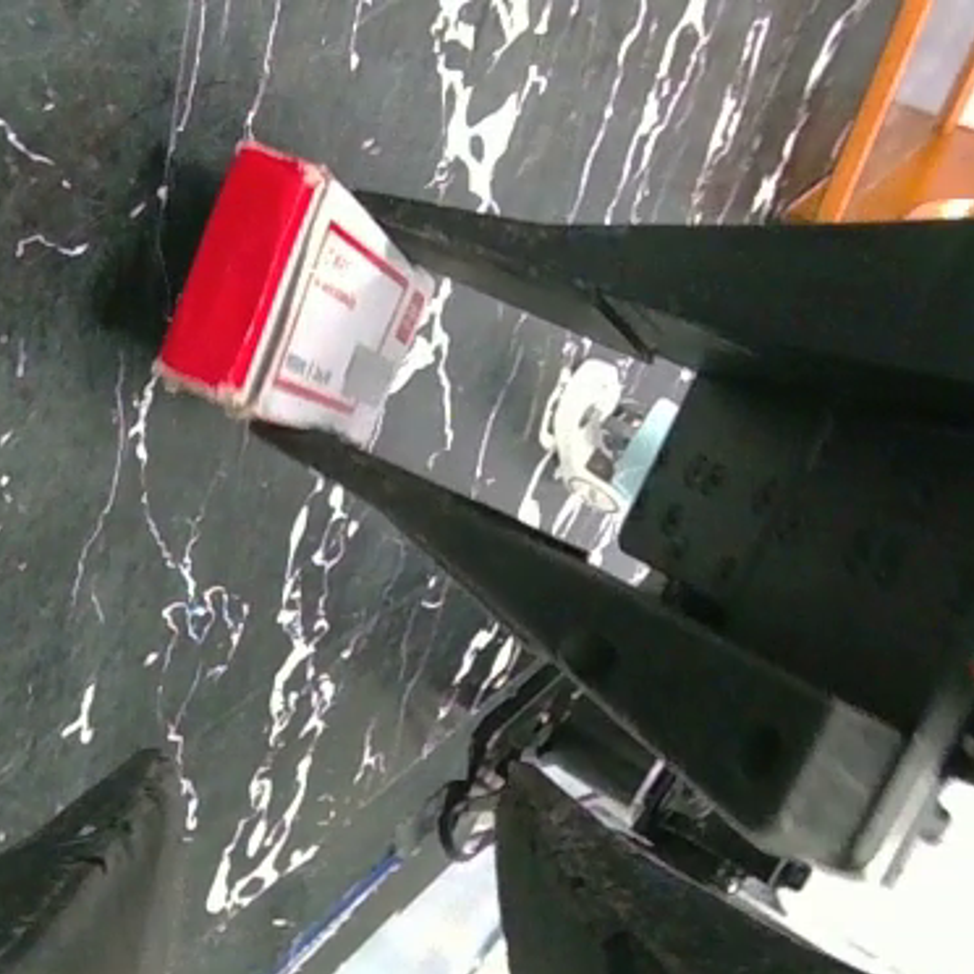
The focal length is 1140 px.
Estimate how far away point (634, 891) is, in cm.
9.6
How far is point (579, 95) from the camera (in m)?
0.271
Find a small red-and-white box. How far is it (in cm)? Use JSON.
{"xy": [305, 294], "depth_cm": 17.4}
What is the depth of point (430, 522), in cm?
19.0
